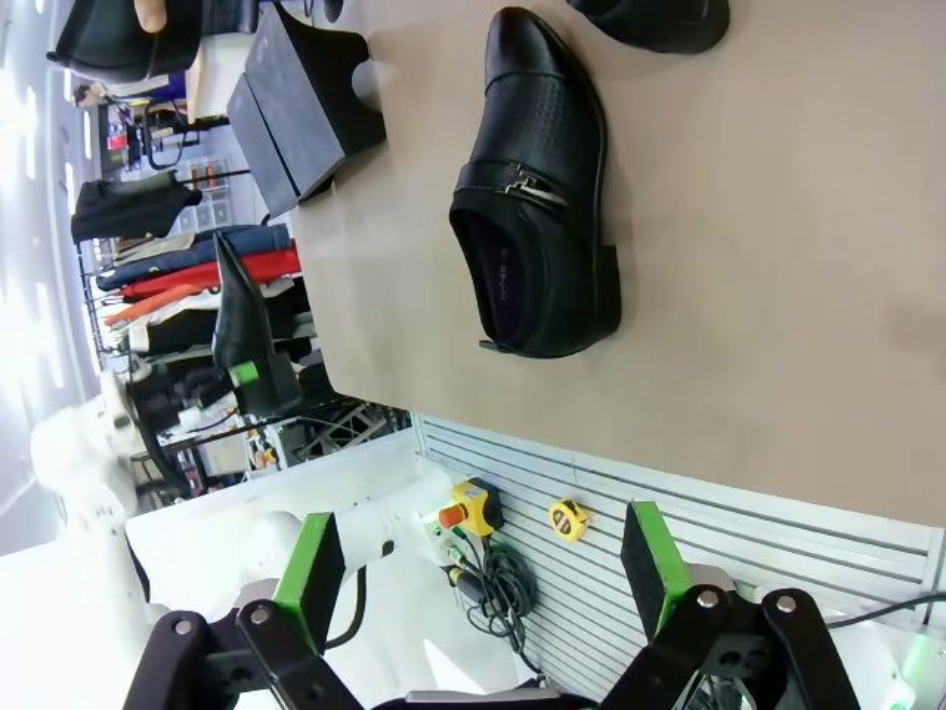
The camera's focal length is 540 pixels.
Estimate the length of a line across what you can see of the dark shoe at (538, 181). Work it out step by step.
True size: about 10.2 cm
Opposite edges: (457, 188), (602, 176)
Size in the image = sqrt((602 - 457)^2 + (188 - 176)^2) = 145 px
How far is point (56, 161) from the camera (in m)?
4.495
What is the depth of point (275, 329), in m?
1.857
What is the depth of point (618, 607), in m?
0.713
